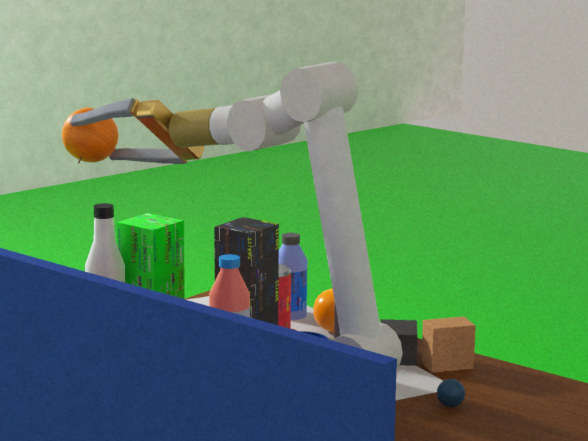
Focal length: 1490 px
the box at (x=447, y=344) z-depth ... 2.23m.
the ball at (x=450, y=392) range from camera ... 2.08m.
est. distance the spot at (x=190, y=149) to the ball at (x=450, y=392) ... 0.50m.
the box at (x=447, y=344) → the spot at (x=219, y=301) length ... 0.35m.
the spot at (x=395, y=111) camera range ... 7.57m.
